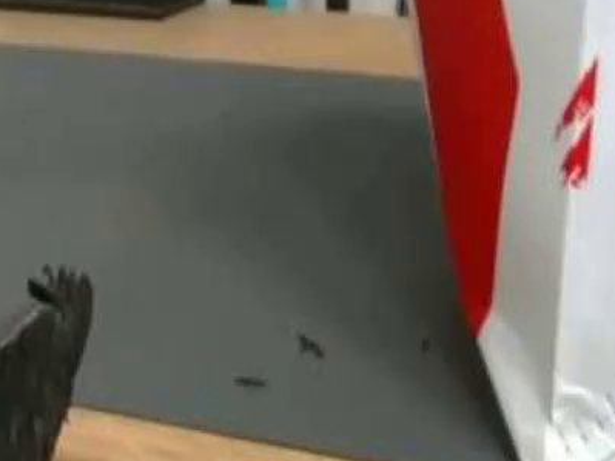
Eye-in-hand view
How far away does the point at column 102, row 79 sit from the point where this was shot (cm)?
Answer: Its depth is about 57.9 cm.
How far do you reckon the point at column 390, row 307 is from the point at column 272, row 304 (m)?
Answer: About 0.049 m apart.
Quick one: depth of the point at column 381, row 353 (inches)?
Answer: Estimated at 11.0 in.
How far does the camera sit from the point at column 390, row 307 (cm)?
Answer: Around 30.5 cm.
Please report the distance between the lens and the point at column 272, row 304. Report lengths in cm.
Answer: Roughly 30.8 cm.
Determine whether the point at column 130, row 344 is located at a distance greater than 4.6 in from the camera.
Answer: yes
